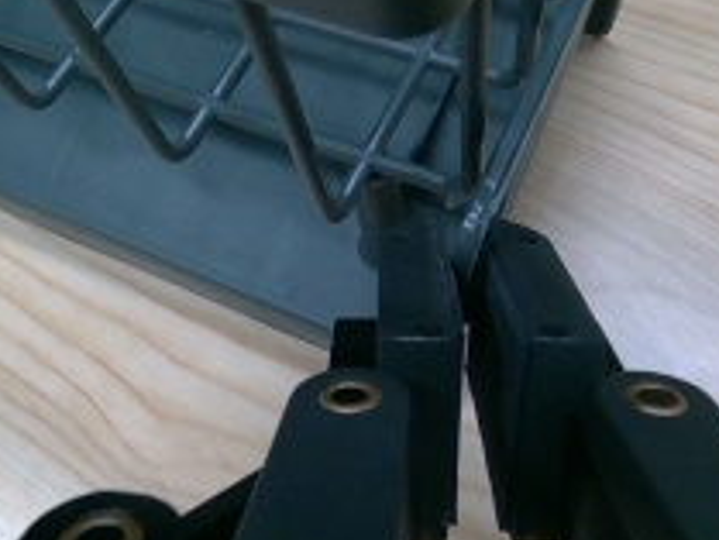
the surface at 514,428 z-depth: 76 mm.
the surface at 280,294 z-depth: 123 mm.
the surface at 593,15 z-depth: 160 mm.
the surface at 438,208 z-depth: 107 mm.
the surface at 187,383 z-depth: 147 mm.
the surface at 614,400 z-depth: 69 mm.
the surface at 466,252 range from camera: 99 mm.
the surface at 514,428 to the surface at 280,294 dist: 57 mm.
